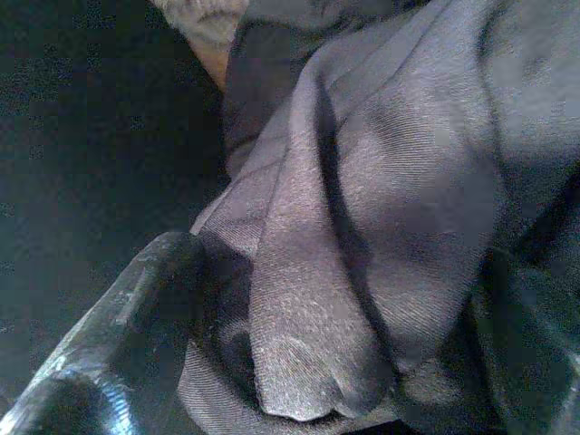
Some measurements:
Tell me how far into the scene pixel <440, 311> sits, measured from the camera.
Pixel <440, 311> sits about 7.0 centimeters away.
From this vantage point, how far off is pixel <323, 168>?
Roughly 8.5 centimeters.
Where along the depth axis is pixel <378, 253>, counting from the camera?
7.5 centimeters.
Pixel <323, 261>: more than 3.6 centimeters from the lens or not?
yep
